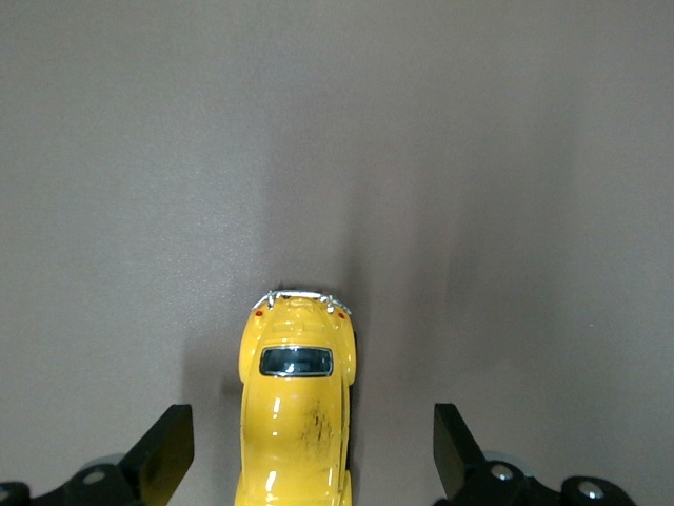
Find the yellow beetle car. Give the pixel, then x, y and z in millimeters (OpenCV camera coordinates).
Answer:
(295, 422), at (-15, 55, 136)

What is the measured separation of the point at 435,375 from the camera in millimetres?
177

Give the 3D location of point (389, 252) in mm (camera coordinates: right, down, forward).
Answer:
(21, -2, 174)

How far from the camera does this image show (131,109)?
0.552 feet

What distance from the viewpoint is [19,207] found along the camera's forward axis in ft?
0.55

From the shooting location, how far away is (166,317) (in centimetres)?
17.1

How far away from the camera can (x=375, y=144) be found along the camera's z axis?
0.17 m

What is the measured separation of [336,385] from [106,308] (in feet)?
0.34

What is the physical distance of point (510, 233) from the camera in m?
0.18

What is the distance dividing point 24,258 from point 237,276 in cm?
8.8

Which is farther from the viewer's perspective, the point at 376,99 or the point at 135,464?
the point at 376,99

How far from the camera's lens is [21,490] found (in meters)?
0.10

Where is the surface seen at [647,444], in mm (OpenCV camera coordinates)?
(138, 84, 182)

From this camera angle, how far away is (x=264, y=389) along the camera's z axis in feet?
0.45

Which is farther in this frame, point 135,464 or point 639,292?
point 639,292

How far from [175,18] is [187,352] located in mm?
140

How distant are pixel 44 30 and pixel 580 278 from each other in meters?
0.25
